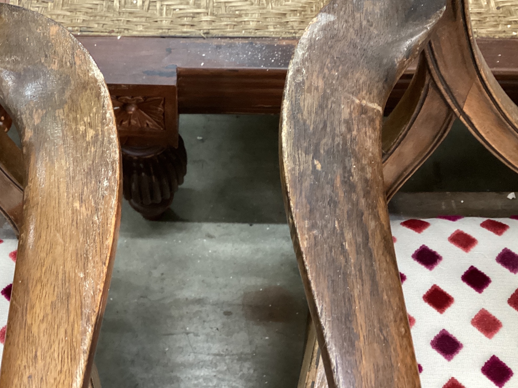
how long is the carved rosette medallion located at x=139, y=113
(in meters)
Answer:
0.065 meters
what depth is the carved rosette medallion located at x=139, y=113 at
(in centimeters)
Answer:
120.9 centimeters
